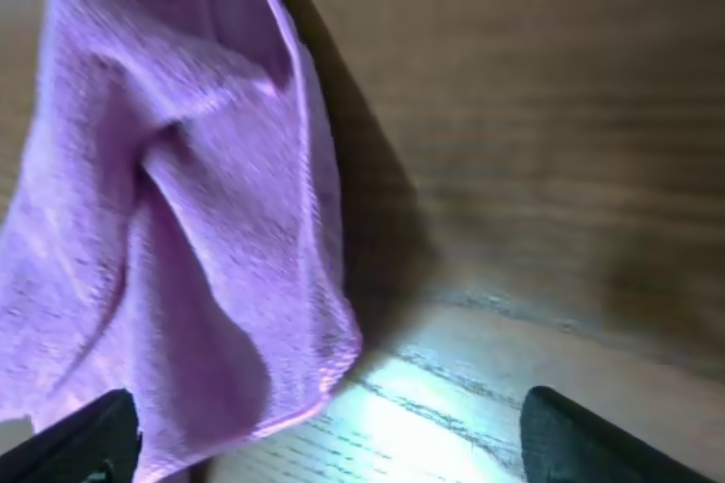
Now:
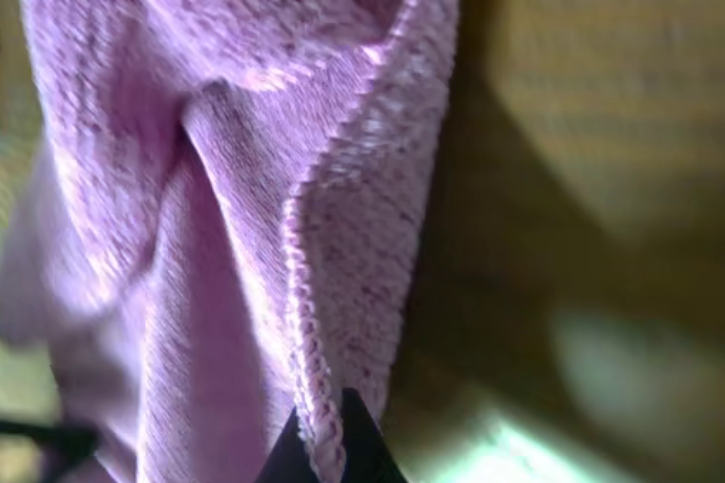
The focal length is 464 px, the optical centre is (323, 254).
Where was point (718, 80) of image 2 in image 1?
[426, 168]
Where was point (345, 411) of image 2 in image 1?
on the gripper
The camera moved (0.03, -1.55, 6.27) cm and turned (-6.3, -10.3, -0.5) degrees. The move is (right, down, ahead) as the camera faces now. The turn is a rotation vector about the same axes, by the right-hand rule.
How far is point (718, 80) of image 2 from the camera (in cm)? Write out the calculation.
In image 1: (426, 168)
Lens distortion: small
Without the rotation = (426, 168) rotated by (6.3, 10.3, 0.5) degrees = (524, 108)
Parallax in x = 524 − 718 = -194 px
Pixels from centre = 524 − 323 = 201 px
Depth = (focal length × move right − pixels from centre × move ahead) / parallax = (464 × 0.03 − 201 × 6.27) / (-194) = (13.92 − 1260.27) / (-194) = -1246.35 / (-194) = 6.4 cm
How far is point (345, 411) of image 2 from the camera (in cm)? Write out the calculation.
In image 1: it moves with the camera, so can't triangulate
Depth by eye ≈ 7.6 cm
